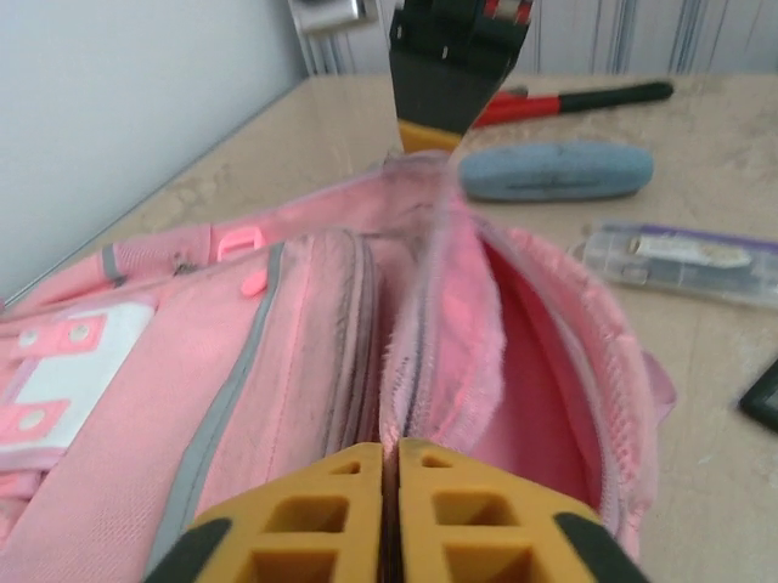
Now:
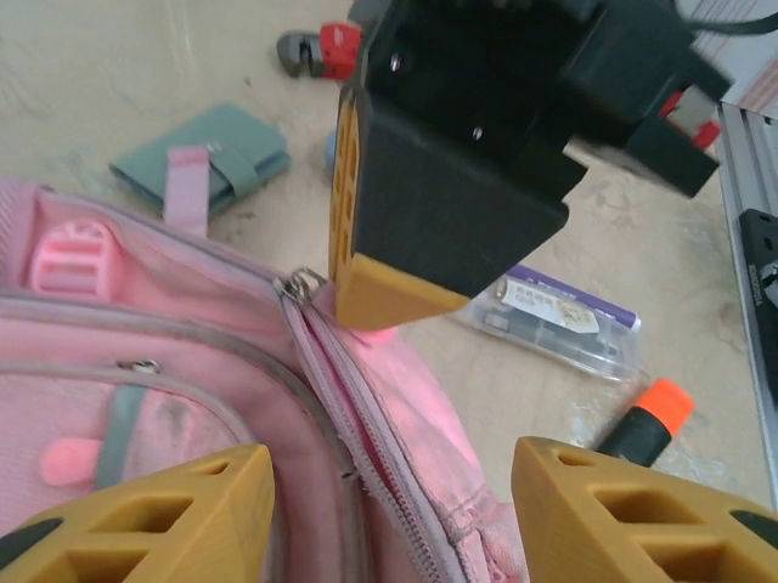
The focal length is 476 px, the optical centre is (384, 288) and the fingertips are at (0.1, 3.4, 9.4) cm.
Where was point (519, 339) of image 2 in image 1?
[661, 283]
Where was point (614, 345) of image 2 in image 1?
[773, 276]
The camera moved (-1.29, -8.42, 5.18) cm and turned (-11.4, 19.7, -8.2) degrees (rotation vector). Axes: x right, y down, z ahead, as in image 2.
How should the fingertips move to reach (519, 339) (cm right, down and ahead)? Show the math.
Match in image 1: (661, 283)
Lens distortion: small
With the camera's turn undone = (661, 283) rotated by (11.4, -19.7, 8.2) degrees = (479, 217)
Disparity in y = 217 - 339 = -122 px
Pixels from centre = 217 - 288 = -71 px
Depth = (focal length * move down - pixels from centre * move ahead) / disparity = (476 * (-8.42) - (-71) * 5.18) / (-122) = (-4007.92 - (-367.78)) / (-122) = -3640.14 / (-122) = 29.8 cm
Right of the camera = (x - centre x) * depth / focal length = (519 - 384) * 29.8 / 476 = 8.5 cm
Down from the camera = (y - centre y) * depth / focal length = (339 - 288) * 29.8 / 476 = 3.2 cm
From the fingertips = (right, down, depth) - fingertips = (8.5, 3.2, 29.8) - (0.1, 3.4, 9.4) = (8.4, -0.2, 20.4) cm
Between the fingers? no
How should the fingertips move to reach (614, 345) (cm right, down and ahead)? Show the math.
Match in image 1: (773, 276)
Lens distortion: small
With the camera's turn undone = (773, 276) rotated by (11.4, -19.7, 8.2) degrees = (561, 226)
Disparity in y = 226 - 345 = -119 px
Pixels from centre = 226 - 288 = -62 px
Depth = (focal length * move down - pixels from centre * move ahead) / disparity = (476 * (-8.42) - (-62) * 5.18) / (-119) = (-4007.92 - (-321.16)) / (-119) = -3686.76 / (-119) = 31.0 cm
Right of the camera ~ 15.2 cm
Down from the camera ~ 3.8 cm
From the fingertips = (right, down, depth) - fingertips = (15.2, 3.8, 31.0) - (0.1, 3.4, 9.4) = (15.1, 0.4, 21.6) cm
Between the fingers? no
